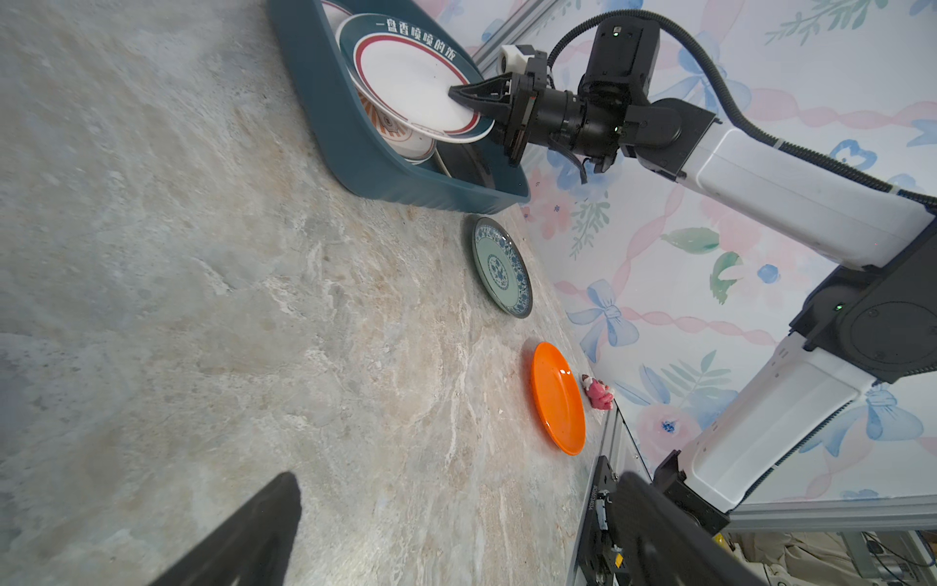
<question>What is the forward (approach-axis) distance from the jaw tips to the teal bin @ (362, 161)? I need it in centimetres.</question>
<answer>Approx. 22.1 centimeters</answer>
<question>What planar move lines the claw up with the teal bin @ (362, 161), no forward motion? I need it in centimetres.</question>
<answer>Left by 8.0 centimeters, then up by 6.1 centimeters</answer>
<question>Determine the axial distance between the fingertips and the blue-green plate @ (499, 263). I need it in centimetres.</question>
<answer>Approx. 40.8 centimeters</answer>
<question>Am I to the right of the blue-green plate @ (499, 263), meaning I should slide left?</question>
<answer>Nope</answer>
